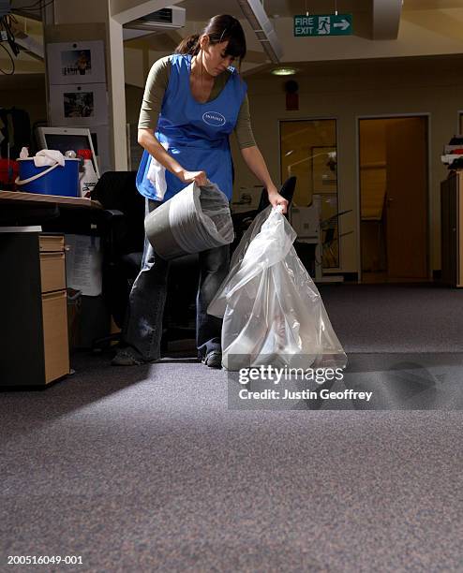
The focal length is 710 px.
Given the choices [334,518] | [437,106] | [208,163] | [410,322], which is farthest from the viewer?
[437,106]

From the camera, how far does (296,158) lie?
8.35 metres

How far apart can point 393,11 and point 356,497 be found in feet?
18.5

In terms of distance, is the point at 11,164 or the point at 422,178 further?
the point at 422,178

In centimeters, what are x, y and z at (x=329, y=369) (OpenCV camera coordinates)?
(31, 26, 221)

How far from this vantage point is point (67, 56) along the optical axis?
13.3 ft

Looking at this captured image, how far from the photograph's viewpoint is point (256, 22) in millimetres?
5004

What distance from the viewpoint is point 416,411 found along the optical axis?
1.80 meters

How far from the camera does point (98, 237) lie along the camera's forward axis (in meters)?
3.08

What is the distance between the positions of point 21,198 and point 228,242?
2.26ft

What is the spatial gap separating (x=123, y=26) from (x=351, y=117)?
413cm

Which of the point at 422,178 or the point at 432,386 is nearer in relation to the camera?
the point at 432,386

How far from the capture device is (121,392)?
2133mm

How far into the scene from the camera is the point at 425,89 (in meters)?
8.00

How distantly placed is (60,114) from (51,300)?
2.12 m

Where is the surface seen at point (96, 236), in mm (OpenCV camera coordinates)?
(-592, -219, 3086)

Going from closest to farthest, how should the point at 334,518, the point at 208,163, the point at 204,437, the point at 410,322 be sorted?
the point at 334,518 → the point at 204,437 → the point at 208,163 → the point at 410,322

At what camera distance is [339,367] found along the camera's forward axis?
88.5 inches

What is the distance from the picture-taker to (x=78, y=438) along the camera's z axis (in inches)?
64.1

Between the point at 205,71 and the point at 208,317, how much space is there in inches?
33.5

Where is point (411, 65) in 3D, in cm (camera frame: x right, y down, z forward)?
(194, -239, 760)

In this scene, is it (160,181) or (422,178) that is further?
(422,178)

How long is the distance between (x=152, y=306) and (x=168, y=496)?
4.46 feet
